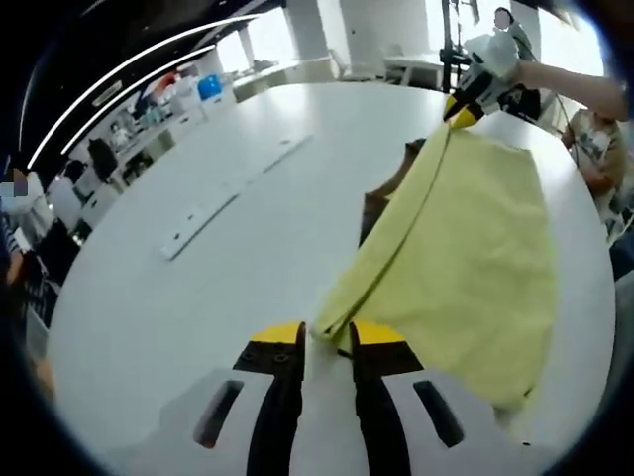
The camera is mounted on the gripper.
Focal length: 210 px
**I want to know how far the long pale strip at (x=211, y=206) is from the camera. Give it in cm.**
The long pale strip at (x=211, y=206) sits about 26.8 cm away.

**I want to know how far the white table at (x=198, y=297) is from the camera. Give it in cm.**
The white table at (x=198, y=297) sits about 17.7 cm away.

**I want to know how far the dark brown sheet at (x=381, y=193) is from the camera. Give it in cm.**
The dark brown sheet at (x=381, y=193) sits about 21.4 cm away.

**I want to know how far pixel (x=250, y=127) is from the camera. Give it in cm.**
Pixel (x=250, y=127) sits about 45.9 cm away.

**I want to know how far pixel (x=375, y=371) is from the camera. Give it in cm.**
Pixel (x=375, y=371) sits about 6.9 cm away.

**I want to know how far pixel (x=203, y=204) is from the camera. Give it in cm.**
Pixel (x=203, y=204) sits about 27.7 cm away.

